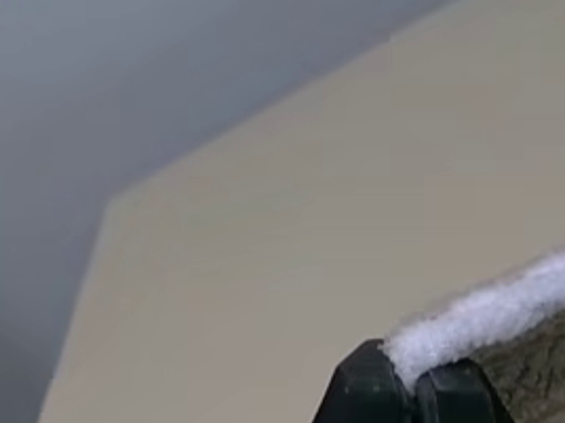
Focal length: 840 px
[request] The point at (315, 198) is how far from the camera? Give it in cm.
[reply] The point at (315, 198) sits about 66.1cm away.
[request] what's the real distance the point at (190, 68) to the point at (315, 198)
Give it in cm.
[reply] It's about 60.4cm.
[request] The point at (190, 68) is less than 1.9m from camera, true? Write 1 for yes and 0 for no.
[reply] 1
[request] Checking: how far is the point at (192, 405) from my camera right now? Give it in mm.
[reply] 503mm.
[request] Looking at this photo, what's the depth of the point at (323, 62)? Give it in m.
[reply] That's 1.222m.
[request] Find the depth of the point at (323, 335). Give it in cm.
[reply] Its depth is about 48.5cm.
